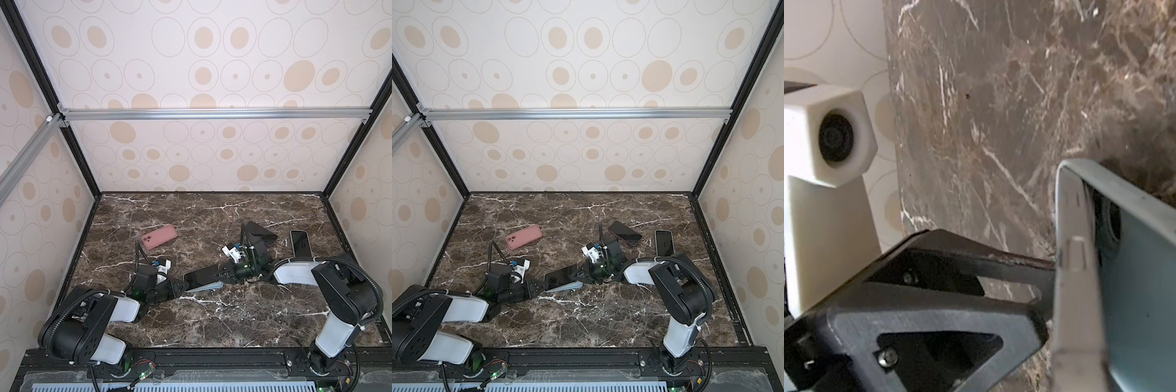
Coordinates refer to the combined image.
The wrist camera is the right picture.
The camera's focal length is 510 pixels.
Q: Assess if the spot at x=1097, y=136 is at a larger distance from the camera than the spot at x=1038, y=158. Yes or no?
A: no
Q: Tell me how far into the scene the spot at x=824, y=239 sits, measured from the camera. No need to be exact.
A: about 9 inches
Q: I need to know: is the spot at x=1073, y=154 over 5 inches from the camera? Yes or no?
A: yes
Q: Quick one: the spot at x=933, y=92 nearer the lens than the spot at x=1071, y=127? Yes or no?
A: no
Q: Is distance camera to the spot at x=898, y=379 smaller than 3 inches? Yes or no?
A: no
